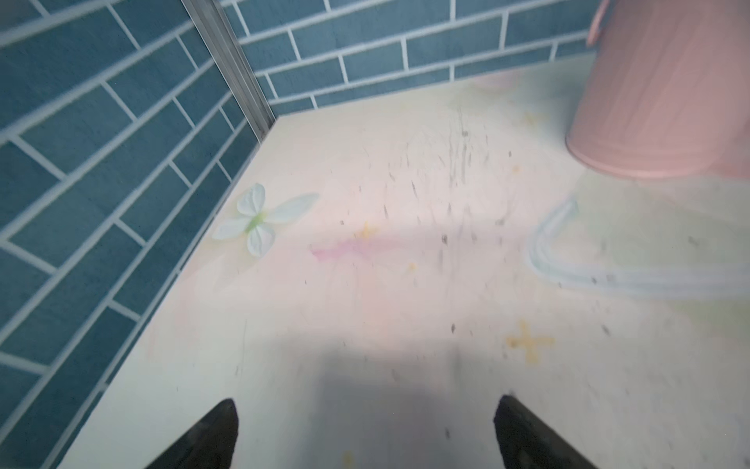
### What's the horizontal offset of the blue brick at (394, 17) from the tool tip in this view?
0.037 metres to the right, more or less.

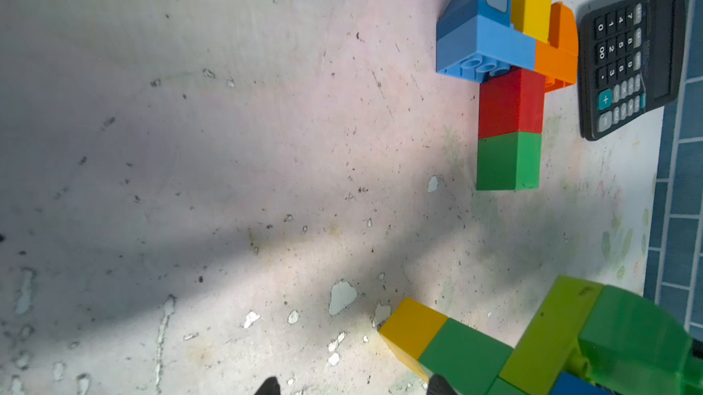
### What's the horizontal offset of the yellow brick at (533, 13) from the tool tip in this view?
0.119 metres to the right, more or less.

